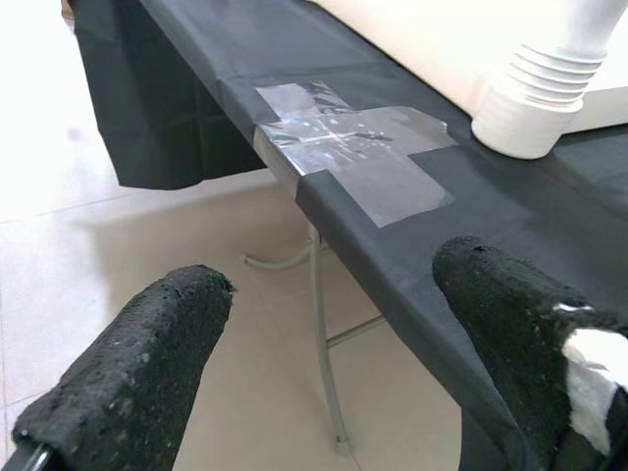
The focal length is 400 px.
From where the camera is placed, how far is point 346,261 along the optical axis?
0.200 metres

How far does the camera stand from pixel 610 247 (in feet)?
0.700

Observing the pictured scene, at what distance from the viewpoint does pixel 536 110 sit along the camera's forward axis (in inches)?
9.32

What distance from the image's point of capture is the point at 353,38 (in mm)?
382

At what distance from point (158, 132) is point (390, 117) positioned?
0.737m

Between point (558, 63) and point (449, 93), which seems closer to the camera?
point (558, 63)

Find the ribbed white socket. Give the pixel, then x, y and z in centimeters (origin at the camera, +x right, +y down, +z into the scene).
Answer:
[534,109], at (12.8, -7.4, 23.7)

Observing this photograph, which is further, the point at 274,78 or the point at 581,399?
the point at 274,78

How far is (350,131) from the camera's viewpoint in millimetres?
264

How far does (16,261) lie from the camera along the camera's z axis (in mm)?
958

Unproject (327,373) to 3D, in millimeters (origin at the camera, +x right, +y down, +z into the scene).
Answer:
(15, 288, 819)

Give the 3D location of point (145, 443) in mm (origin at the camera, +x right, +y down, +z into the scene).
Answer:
(-27, 33, 61)

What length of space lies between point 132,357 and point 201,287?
0.089ft

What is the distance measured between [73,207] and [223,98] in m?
1.041

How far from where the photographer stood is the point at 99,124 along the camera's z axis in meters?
0.883

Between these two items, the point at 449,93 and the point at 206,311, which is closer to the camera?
the point at 206,311

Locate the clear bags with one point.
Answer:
[353,136]

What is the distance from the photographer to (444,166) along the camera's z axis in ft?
0.814

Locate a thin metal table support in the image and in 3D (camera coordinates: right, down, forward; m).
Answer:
(324,363), at (0.009, 0.272, 0.831)

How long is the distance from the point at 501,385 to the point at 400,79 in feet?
0.987
